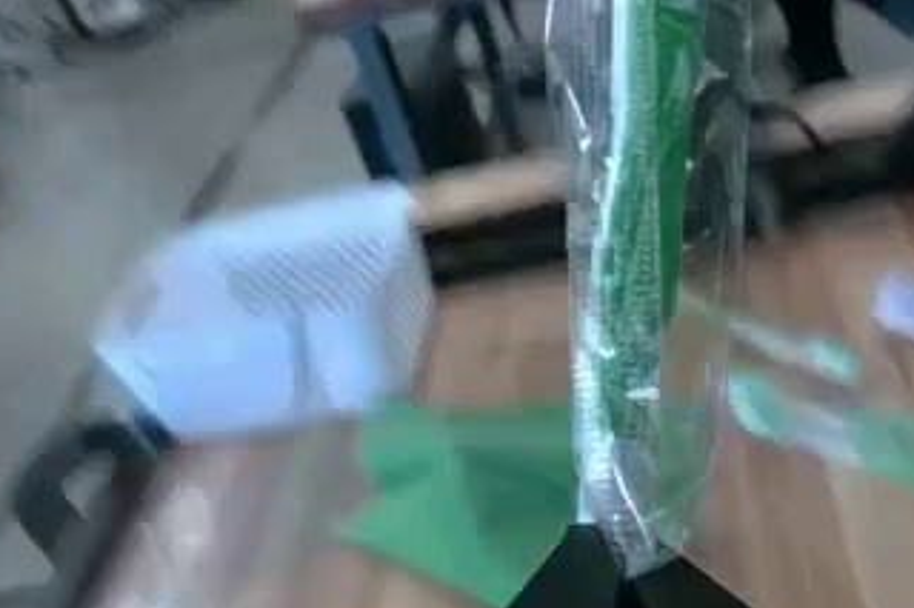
Input: Looking at the picture, what's the actual width of the white perforated basket?
Output: Roughly 20.8 cm.
Input: Calculate the distance from the green cloth at (469, 466) to the white perforated basket at (267, 329).
Output: Roughly 15.9 cm.
